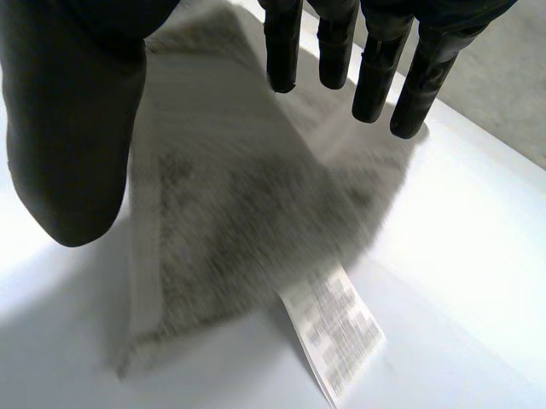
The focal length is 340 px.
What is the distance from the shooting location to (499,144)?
57.4cm

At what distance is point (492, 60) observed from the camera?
1.831 feet

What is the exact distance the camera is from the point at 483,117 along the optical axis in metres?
0.598

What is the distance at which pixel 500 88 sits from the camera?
22.38 inches

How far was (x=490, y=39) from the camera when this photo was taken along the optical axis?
1.801 ft

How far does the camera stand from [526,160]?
0.570m

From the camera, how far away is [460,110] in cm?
61.1

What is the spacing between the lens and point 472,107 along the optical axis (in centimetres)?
60.0

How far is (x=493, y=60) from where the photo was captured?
55.8 cm

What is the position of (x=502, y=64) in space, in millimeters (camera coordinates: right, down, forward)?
(388, -229, 554)
